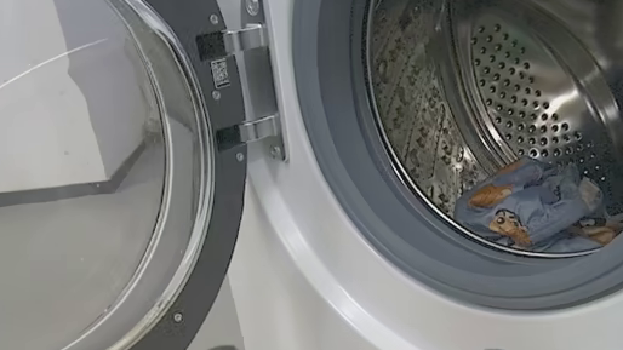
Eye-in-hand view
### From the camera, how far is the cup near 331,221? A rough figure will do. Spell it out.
Cup not visible.

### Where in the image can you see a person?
Not in frame.

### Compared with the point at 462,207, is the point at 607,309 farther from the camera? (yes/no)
No.

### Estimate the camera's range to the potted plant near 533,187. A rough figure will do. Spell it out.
Not visible.

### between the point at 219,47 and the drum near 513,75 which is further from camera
The drum near 513,75.

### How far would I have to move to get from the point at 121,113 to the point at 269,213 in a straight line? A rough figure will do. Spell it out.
One hundred sixty-nine millimetres.

